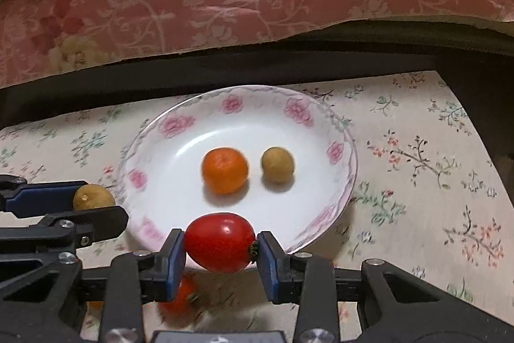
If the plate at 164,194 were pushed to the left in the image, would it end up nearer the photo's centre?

No

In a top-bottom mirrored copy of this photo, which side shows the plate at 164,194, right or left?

Left

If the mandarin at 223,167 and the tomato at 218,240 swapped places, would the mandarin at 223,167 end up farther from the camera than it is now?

No

